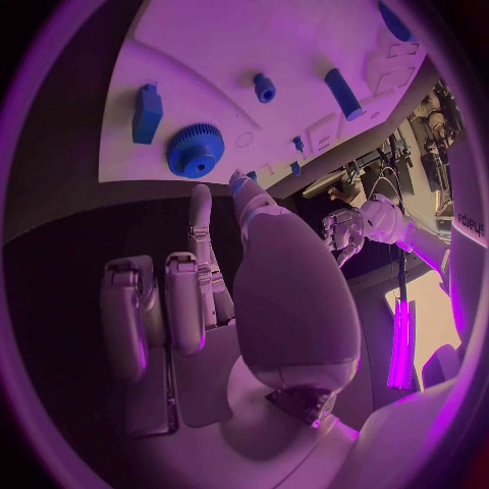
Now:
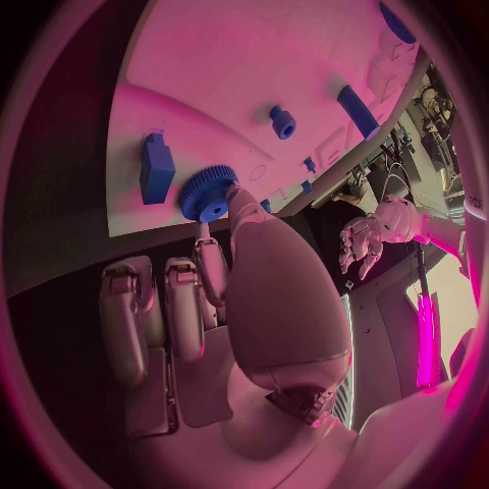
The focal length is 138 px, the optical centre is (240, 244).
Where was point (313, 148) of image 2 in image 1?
[302, 127]
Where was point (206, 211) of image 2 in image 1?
[190, 165]
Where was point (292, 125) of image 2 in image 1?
[272, 91]
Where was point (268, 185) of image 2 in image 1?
[255, 157]
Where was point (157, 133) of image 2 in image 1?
[152, 85]
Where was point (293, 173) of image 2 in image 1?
[282, 150]
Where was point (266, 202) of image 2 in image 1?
[253, 174]
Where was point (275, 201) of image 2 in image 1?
[262, 175]
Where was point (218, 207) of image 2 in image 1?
[202, 163]
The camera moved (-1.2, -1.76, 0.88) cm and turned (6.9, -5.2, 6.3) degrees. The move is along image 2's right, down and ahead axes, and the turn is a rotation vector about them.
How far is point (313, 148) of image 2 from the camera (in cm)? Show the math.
In image 1: (302, 127)
Lens distortion: too large to triangulate
Depth by eye ≈ 16.5 cm
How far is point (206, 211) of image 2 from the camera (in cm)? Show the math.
In image 1: (190, 165)
Lens distortion: too large to triangulate
Depth by eye ≈ 12.4 cm
